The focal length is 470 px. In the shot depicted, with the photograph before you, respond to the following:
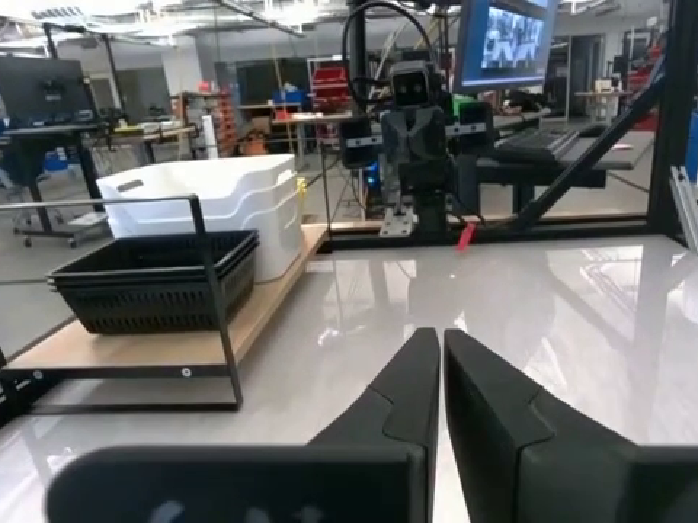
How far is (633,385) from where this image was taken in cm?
37.7

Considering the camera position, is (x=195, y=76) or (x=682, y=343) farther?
(x=195, y=76)

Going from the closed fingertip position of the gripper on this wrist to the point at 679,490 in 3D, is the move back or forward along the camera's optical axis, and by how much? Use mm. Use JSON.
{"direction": "back", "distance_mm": 76}

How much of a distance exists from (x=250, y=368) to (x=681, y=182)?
0.643 m

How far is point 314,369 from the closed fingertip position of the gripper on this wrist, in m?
0.359

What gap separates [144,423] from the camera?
417 millimetres

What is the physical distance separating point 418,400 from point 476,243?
26.28 inches

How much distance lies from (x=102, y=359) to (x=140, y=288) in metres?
0.069

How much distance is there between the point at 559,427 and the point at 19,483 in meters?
0.440

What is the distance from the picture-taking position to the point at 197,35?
3.426 meters

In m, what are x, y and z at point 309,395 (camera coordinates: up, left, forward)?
(-0.119, 0.034, 0.420)

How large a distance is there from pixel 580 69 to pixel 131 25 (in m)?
3.002

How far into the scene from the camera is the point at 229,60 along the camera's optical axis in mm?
3493

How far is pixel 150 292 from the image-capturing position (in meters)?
0.443

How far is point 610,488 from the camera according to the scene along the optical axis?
0.035 metres

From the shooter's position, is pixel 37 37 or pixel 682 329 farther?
pixel 37 37

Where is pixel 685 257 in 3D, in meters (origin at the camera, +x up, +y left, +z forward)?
(0.005, -0.447, 0.578)

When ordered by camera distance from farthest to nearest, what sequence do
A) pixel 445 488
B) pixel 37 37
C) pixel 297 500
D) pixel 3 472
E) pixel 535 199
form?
pixel 37 37 → pixel 535 199 → pixel 3 472 → pixel 445 488 → pixel 297 500

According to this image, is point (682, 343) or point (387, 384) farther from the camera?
point (682, 343)

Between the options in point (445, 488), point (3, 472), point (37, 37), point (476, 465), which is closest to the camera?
point (476, 465)

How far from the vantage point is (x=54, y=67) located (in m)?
3.096

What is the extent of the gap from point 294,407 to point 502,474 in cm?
36.7

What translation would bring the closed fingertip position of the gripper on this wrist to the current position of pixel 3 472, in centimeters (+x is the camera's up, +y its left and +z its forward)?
(-14.3, 28.6, 28.0)

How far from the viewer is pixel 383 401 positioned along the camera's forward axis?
69mm

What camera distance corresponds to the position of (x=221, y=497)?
3.6 cm

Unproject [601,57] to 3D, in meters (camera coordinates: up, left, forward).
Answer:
(1.293, -1.592, 2.817)

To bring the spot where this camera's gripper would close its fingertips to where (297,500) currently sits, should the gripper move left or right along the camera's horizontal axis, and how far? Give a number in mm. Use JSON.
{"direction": "left", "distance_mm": 25}
